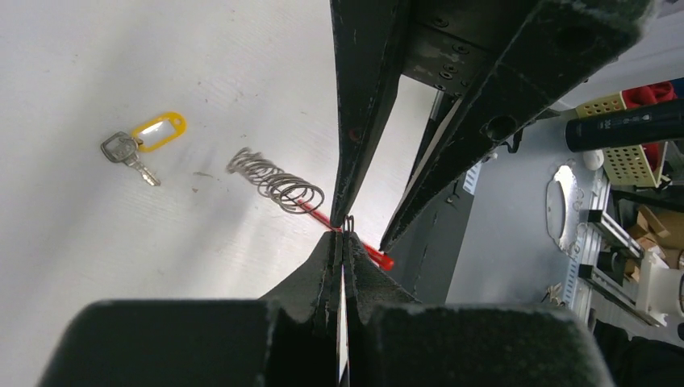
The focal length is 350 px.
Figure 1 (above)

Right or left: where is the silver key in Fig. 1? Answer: left
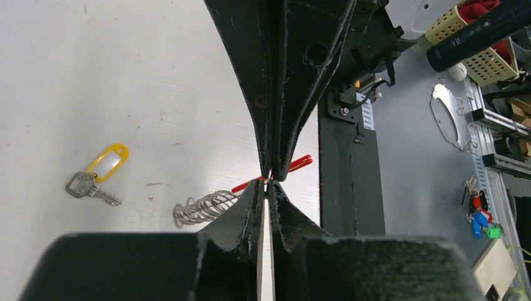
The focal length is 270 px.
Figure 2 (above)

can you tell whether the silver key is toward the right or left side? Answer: left
